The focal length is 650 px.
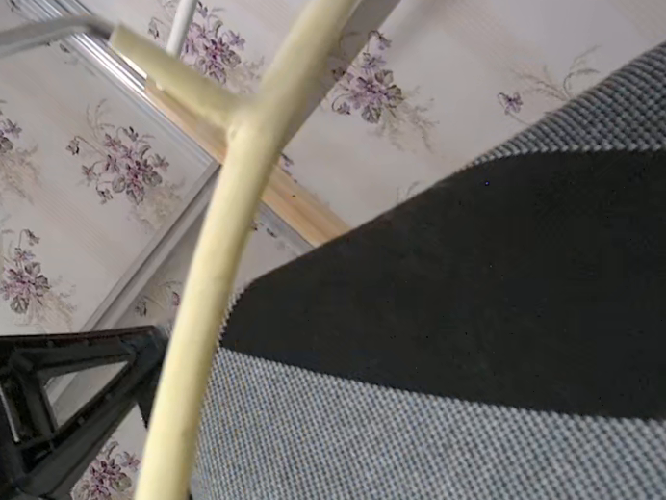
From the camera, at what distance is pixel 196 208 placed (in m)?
0.88

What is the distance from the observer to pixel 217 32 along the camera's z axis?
851 mm

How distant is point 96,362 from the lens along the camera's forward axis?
0.27 metres

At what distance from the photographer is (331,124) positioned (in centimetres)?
88.7

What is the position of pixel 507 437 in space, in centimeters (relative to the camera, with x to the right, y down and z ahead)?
(2.8, 3.1, 12.5)

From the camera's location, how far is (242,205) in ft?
0.38

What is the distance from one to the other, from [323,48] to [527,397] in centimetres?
7.2

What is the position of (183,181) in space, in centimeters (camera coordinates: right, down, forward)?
(-20.9, -9.2, 91.9)

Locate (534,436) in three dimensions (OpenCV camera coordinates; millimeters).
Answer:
(32, 30, 123)

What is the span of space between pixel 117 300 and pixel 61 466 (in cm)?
56.5

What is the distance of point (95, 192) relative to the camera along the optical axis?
0.85 meters

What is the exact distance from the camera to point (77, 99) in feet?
2.89

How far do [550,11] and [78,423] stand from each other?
593 mm

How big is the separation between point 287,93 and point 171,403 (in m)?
0.06

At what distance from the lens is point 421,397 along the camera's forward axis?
0.455 ft

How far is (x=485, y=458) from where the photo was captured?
0.12 metres
